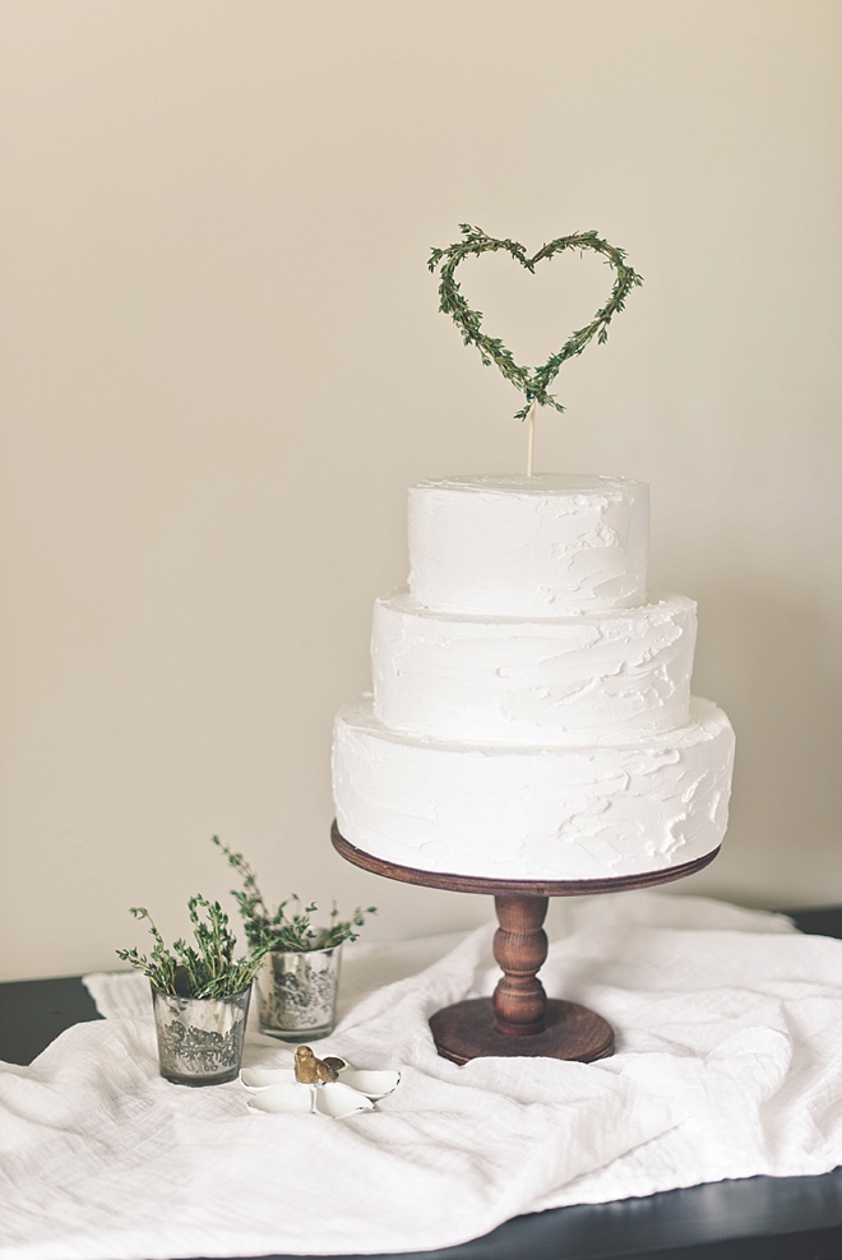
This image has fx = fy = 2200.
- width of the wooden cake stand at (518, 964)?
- 23 cm or so.
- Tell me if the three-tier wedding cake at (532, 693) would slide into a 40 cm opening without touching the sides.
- Yes
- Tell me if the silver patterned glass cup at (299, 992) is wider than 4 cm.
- Yes
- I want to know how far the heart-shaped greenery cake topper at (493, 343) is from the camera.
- 136 cm from the camera.
